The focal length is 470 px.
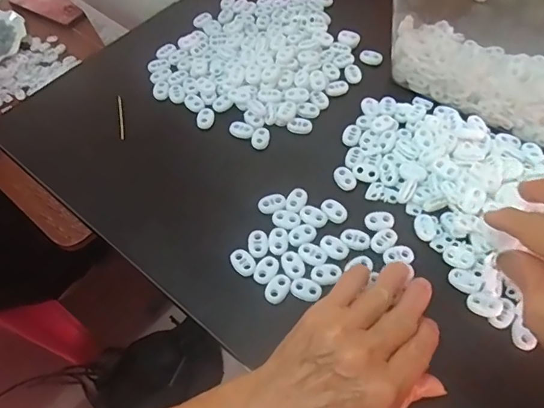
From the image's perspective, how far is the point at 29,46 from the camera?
840 millimetres

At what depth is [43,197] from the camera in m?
0.674

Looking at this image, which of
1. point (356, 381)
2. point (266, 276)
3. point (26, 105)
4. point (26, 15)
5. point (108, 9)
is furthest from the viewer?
point (26, 15)

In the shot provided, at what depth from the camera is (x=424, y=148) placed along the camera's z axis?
0.394 meters

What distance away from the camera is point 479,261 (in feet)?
1.115

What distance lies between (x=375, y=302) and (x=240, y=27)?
34.3 centimetres

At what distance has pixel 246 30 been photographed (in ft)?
1.635

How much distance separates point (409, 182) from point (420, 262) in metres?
0.111

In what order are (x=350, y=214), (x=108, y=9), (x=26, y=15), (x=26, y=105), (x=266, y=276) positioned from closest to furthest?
(x=266, y=276) < (x=350, y=214) < (x=26, y=105) < (x=108, y=9) < (x=26, y=15)

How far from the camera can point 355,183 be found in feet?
1.275

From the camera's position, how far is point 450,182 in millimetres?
369

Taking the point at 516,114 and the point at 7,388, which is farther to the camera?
the point at 7,388

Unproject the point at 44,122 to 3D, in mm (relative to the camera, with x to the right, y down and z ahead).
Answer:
(-242, -87, 497)

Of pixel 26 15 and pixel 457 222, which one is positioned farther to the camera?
pixel 26 15

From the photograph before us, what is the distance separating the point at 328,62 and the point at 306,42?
3.2 centimetres

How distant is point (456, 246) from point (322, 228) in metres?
0.100

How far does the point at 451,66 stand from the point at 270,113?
0.161 metres

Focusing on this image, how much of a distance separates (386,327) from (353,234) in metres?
0.097

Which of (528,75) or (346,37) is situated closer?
(528,75)

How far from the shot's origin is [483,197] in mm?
355

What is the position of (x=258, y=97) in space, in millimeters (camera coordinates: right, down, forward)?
(-13, -100, 438)

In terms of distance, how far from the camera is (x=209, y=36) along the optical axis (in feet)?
1.629

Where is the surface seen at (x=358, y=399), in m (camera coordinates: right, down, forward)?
(0.046, 0.105, 0.251)
